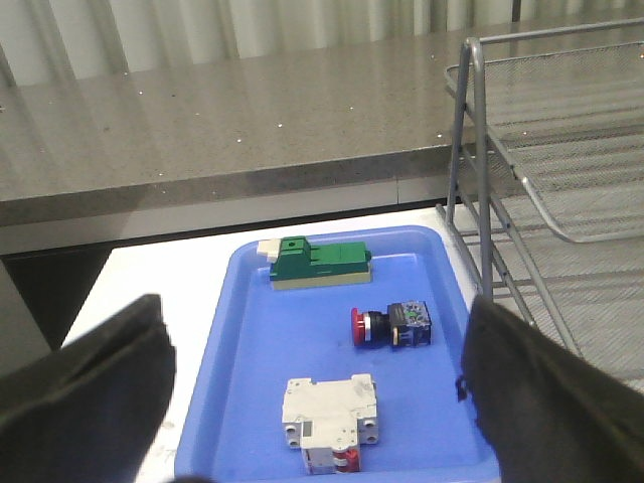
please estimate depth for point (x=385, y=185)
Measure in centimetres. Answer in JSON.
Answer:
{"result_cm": 69.3}
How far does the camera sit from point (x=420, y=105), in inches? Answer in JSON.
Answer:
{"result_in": 31.1}
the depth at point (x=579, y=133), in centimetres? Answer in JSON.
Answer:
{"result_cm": 50.3}
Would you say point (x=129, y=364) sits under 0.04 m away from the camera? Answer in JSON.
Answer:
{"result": false}
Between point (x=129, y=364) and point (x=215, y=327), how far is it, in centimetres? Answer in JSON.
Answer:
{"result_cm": 43.6}
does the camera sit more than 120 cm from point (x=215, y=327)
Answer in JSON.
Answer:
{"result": false}
